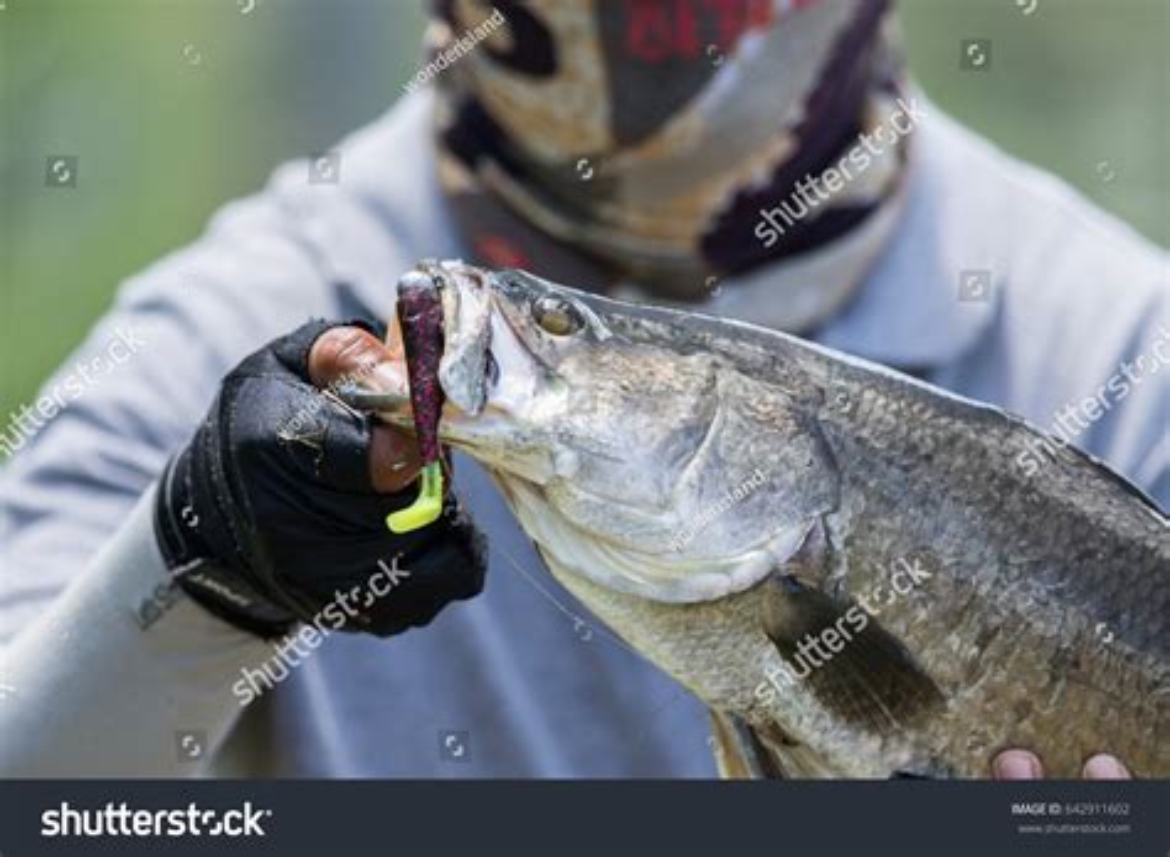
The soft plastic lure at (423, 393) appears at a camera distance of 111 cm.
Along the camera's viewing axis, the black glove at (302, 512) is 119 cm out.
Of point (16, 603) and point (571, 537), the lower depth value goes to point (571, 537).
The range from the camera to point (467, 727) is 150 cm.
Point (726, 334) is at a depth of 116 cm.
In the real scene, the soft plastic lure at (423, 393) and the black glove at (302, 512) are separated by 10 cm, point to point.
